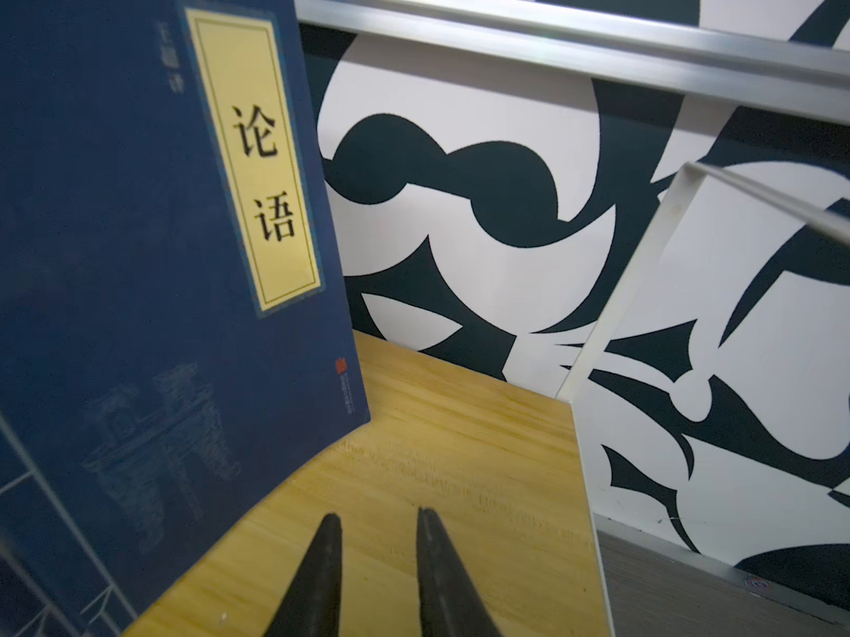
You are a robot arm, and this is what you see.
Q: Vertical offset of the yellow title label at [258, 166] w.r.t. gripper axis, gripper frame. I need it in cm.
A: Up 7.6 cm
